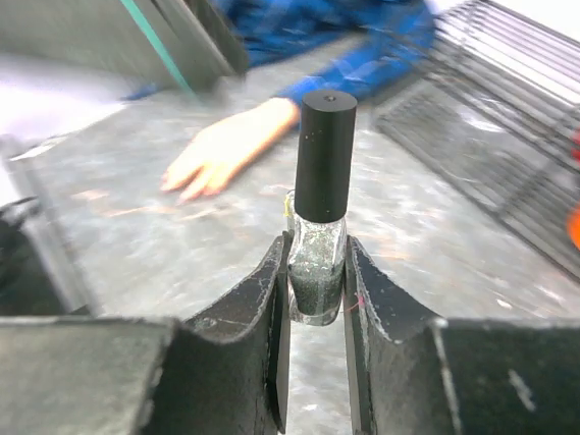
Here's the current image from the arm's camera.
<question>Given a maximum jaw aperture of 0.034 m, is the tall black cap located at 327,109 narrow enough to be grasped between the jaws?
[A] Yes
[B] No</question>
<answer>A</answer>
<question>Ignoring horizontal offset, is the tall black cap located at 327,109 down or up from the small bottle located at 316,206 in the frame?
[A] down
[B] up</question>
<answer>B</answer>
